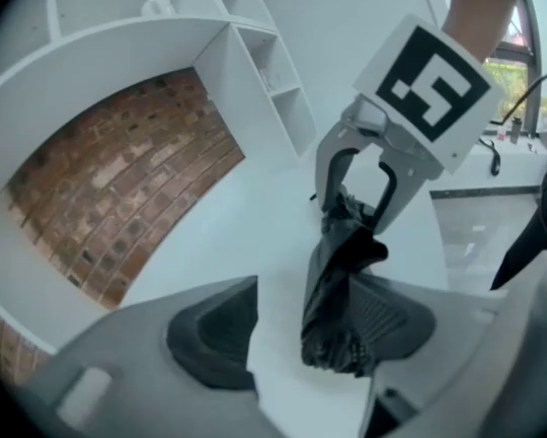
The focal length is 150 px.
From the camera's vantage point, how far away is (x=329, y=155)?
15.5 cm

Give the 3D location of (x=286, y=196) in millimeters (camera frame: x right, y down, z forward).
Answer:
(37, -67, 443)

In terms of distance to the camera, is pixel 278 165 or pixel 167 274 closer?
pixel 167 274

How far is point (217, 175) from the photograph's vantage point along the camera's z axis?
2.023 feet

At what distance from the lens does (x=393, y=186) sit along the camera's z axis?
11.9cm

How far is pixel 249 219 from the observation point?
0.45 m

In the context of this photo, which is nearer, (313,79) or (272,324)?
(272,324)

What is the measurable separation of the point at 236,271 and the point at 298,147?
1.993 ft

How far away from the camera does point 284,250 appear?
0.33m

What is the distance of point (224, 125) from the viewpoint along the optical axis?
0.61 m

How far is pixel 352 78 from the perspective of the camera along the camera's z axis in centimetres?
56.2

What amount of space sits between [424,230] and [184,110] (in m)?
0.80

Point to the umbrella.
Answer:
(333, 270)

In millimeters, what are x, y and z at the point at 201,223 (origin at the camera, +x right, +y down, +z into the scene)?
(-234, 17, 484)

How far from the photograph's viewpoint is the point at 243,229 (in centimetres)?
42.8

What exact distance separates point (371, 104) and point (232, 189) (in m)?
0.53

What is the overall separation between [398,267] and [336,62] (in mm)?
1000
